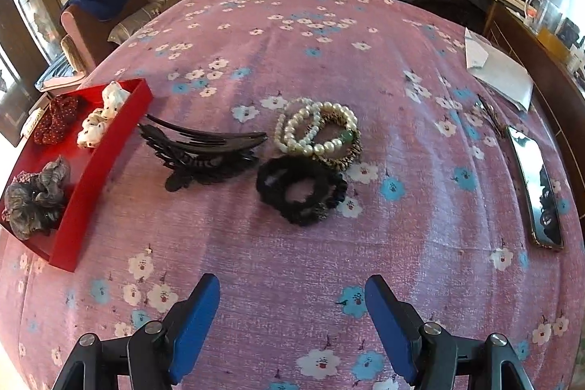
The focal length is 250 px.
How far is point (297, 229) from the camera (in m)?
0.184
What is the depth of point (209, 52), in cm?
29.7
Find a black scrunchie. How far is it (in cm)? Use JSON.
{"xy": [281, 172], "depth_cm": 19.7}
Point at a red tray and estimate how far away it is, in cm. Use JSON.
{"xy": [92, 170], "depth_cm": 18.8}
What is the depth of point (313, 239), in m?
0.180
